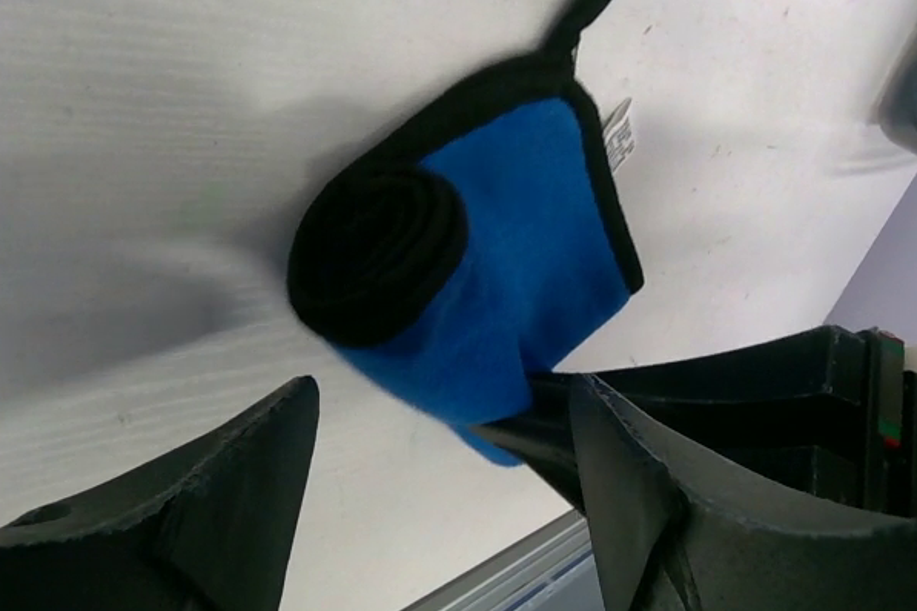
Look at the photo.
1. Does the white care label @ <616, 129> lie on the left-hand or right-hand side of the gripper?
Looks like right.
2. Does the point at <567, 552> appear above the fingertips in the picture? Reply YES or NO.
NO.
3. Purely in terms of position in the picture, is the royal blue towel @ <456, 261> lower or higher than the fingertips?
In the picture, the royal blue towel @ <456, 261> appears higher than the fingertips.
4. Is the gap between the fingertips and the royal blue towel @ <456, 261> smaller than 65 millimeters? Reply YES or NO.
YES.
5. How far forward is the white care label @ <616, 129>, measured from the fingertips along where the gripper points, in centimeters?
11.2 centimeters ahead.
